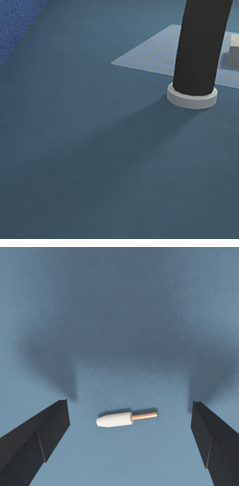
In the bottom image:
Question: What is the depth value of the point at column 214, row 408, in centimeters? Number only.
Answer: 13.0

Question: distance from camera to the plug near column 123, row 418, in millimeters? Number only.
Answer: 137

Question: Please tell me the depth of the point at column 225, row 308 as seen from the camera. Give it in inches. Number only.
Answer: 5.0

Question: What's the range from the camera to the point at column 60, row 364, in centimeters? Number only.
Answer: 15.7

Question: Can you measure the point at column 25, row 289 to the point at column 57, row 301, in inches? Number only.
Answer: 1.5

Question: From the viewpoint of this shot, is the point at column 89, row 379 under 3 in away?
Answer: No

